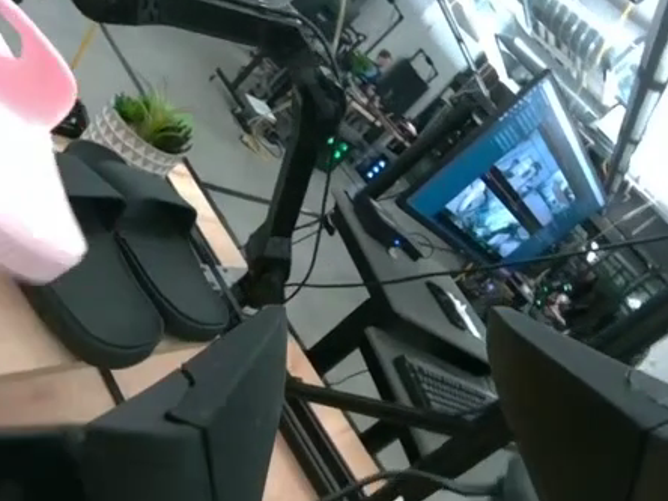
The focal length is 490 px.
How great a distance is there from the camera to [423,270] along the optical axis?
138.6 cm

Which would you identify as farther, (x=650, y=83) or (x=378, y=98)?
(x=378, y=98)

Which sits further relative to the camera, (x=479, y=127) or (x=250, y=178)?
(x=250, y=178)

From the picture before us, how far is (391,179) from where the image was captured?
1.301 m

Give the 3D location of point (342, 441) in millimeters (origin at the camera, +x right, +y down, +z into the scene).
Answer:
(13, 300, 765)

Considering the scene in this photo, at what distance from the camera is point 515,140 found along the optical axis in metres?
1.095

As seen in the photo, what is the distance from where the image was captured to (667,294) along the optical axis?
523mm

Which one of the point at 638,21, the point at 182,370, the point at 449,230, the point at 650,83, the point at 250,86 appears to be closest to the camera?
the point at 182,370

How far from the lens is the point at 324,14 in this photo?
4.431m

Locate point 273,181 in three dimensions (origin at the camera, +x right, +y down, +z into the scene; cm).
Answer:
(-50.1, -57.2, 404.5)

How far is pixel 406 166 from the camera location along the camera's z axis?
129.0 centimetres

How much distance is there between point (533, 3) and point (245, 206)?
3.262m

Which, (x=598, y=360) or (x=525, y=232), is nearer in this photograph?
(x=598, y=360)

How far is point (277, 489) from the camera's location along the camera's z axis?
2.054 ft

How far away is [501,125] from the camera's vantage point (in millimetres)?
1040

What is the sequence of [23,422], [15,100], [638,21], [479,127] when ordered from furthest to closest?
[638,21]
[479,127]
[23,422]
[15,100]

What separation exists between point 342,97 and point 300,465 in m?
0.503

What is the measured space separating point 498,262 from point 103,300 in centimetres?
132.0

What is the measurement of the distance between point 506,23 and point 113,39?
3.668 m

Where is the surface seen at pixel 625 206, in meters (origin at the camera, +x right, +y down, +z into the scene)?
(2.821, -0.423, 4.594)

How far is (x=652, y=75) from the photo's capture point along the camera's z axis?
261.1cm

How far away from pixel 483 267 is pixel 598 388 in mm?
1473

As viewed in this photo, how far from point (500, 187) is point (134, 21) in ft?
3.107
